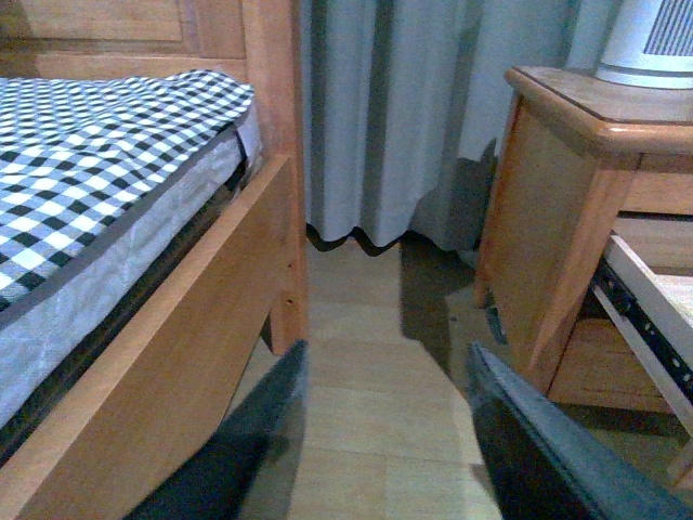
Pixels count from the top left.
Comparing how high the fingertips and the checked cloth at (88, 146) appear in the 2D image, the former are lower.
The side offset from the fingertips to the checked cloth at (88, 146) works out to 18.8 cm to the left.
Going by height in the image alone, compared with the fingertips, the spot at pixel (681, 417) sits lower.
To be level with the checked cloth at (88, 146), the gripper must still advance 22.2 cm.
